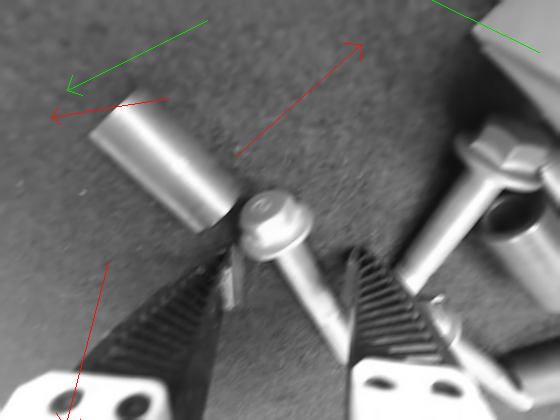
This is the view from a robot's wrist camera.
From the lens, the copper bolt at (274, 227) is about 0.10 metres away.
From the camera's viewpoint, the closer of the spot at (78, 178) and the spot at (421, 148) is the spot at (421, 148).
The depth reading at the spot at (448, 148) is 0.09 metres.
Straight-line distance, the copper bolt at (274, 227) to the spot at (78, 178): 0.06 metres.
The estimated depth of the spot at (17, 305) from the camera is 0.15 metres.
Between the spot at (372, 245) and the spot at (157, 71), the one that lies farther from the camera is the spot at (372, 245).
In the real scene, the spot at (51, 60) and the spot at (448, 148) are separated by 0.09 metres, point to point.
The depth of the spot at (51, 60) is 0.09 metres.
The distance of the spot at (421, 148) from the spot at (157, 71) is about 0.06 metres.
